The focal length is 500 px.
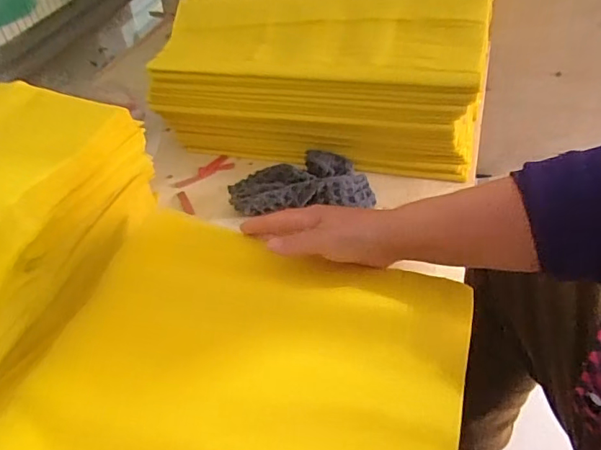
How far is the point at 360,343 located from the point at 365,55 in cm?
30.1

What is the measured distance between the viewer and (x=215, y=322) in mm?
425

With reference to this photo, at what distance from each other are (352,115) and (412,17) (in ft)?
0.394

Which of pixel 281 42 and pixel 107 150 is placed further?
pixel 281 42

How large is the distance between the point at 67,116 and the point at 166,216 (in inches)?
5.36

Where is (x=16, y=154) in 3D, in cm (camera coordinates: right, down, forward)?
(-25.4, -6.3, 43.8)

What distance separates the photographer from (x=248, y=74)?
539 mm

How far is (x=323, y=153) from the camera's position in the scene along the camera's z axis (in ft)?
1.958

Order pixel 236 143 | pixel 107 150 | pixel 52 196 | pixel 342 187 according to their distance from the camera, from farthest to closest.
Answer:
pixel 236 143, pixel 342 187, pixel 107 150, pixel 52 196

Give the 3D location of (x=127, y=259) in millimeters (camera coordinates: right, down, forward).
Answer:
(-169, 34, 479)

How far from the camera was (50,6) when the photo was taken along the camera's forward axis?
0.741 metres

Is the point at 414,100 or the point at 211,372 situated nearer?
the point at 211,372

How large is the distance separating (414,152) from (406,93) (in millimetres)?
94

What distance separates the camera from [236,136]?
2.062ft

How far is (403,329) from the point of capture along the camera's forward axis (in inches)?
15.85

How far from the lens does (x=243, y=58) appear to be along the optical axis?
554mm

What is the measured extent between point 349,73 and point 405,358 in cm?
29.4

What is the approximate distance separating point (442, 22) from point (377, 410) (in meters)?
0.396

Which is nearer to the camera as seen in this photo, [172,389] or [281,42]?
[172,389]

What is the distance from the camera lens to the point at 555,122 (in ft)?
3.101

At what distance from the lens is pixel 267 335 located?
0.412m

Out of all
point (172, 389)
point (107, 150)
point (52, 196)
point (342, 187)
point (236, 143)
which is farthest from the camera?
point (236, 143)

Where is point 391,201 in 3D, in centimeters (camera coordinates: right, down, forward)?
(10.6, -2.7, 58.3)
